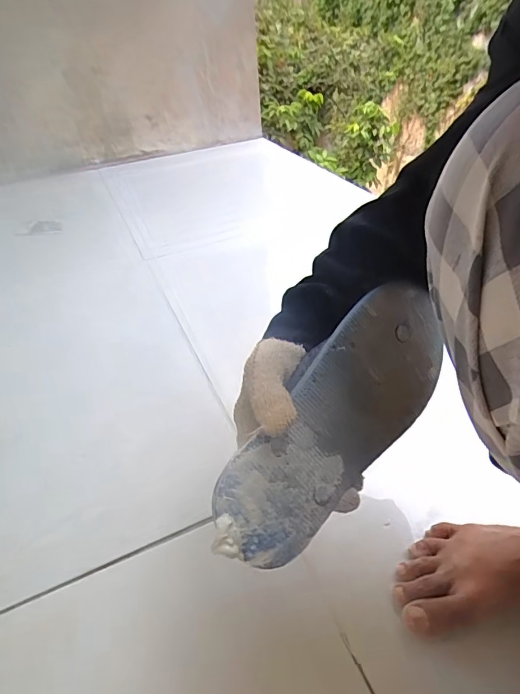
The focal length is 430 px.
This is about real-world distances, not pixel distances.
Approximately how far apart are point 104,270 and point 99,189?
54.6 centimetres

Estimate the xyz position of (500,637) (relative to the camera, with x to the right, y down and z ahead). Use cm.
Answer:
(21.3, 25.7, 37.7)

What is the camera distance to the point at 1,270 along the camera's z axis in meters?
0.94

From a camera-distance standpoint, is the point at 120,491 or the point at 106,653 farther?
the point at 120,491

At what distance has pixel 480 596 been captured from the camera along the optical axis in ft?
1.17

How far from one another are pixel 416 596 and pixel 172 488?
0.886 ft

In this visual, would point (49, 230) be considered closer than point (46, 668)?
No

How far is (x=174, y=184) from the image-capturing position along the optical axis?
139.6 centimetres

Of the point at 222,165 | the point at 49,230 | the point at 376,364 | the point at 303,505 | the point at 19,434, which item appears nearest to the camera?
the point at 303,505

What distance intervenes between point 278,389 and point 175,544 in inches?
9.55

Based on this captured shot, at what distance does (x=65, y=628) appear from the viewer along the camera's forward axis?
1.260ft

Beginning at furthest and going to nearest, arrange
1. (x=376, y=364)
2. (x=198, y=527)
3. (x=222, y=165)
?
(x=222, y=165)
(x=198, y=527)
(x=376, y=364)

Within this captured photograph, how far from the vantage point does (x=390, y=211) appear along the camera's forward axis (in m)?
0.34

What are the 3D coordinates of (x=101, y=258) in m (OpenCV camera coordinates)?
(-0.352, -0.198, 0.949)

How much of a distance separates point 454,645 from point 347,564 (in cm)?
10.7

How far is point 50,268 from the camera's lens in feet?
3.05

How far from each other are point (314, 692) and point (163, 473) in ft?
0.85

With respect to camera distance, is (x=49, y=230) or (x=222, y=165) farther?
(x=222, y=165)

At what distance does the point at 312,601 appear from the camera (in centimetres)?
39.1

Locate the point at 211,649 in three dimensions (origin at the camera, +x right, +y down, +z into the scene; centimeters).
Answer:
(-4.2, 26.3, 37.0)

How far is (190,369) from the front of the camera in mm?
648

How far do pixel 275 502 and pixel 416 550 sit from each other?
205mm

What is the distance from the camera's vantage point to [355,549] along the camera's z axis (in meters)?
0.42
